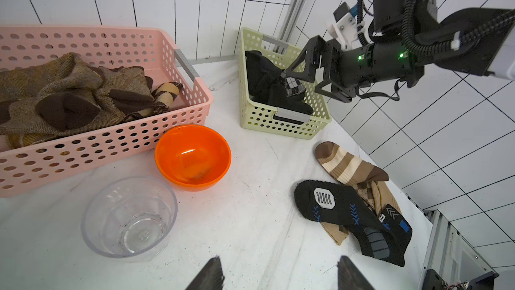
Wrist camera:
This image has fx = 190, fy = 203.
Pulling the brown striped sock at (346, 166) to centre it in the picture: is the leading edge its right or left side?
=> left
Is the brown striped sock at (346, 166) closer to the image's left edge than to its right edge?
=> no
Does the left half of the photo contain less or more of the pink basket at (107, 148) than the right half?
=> more
